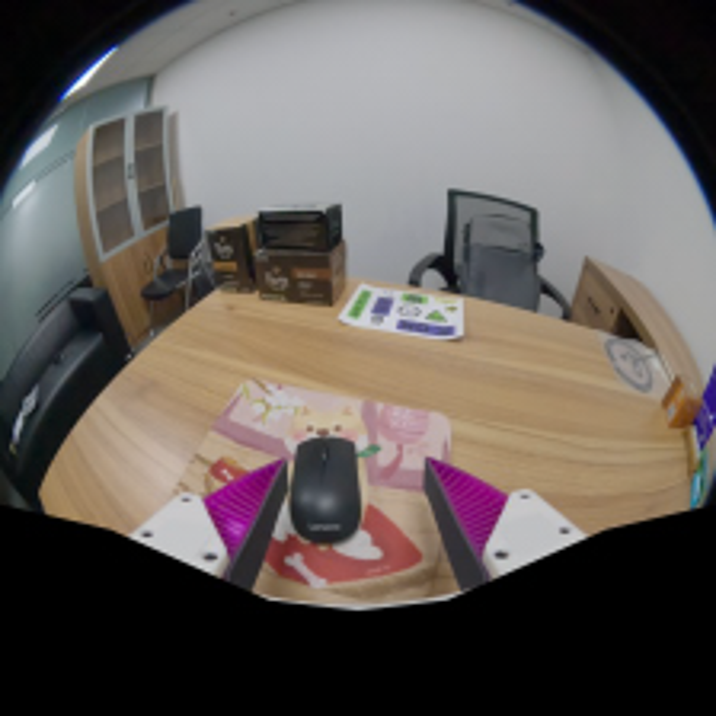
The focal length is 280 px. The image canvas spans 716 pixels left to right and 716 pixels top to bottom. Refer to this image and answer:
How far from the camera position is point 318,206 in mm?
403

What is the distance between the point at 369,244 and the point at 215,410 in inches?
61.04

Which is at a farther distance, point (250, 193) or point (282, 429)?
point (250, 193)

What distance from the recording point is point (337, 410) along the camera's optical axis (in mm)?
311

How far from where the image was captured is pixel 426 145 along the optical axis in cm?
114.7

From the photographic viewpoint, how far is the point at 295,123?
1.19m

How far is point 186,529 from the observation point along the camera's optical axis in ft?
0.23

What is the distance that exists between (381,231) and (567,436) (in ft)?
5.11

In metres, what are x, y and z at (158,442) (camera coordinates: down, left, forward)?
(0.106, 0.247, 0.266)

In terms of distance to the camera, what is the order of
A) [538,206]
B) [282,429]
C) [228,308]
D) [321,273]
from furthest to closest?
[538,206], [228,308], [321,273], [282,429]

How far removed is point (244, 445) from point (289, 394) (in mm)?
85

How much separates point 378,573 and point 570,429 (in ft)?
0.93

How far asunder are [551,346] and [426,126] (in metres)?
1.38

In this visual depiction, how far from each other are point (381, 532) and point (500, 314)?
1.399 ft

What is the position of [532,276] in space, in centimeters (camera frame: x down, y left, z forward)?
(-30.8, -66.7, 89.1)

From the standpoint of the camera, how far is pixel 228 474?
9.57 inches

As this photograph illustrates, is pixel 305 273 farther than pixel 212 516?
Yes

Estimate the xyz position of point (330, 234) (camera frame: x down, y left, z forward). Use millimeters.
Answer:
(-196, 44, 420)

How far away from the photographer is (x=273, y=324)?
452 mm

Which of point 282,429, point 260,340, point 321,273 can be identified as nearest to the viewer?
point 282,429

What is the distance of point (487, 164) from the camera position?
110.9 cm

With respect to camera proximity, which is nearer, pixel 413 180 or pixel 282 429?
pixel 282 429

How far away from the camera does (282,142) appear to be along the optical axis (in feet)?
4.23
